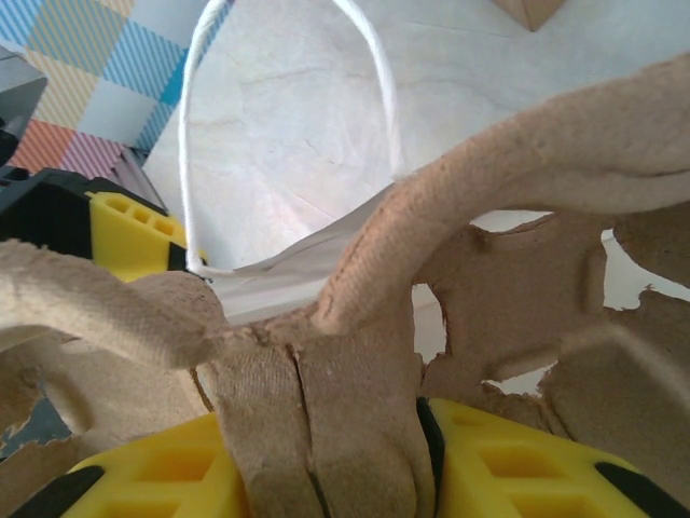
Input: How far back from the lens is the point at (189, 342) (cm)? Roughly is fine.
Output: Around 6 cm.
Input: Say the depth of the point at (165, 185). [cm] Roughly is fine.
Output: Around 60 cm.
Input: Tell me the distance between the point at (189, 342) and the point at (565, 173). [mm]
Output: Around 62 mm.
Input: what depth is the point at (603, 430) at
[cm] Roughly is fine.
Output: Around 10 cm.
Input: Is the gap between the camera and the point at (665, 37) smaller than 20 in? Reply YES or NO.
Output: YES.
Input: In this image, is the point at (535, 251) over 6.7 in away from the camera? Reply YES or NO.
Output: NO.
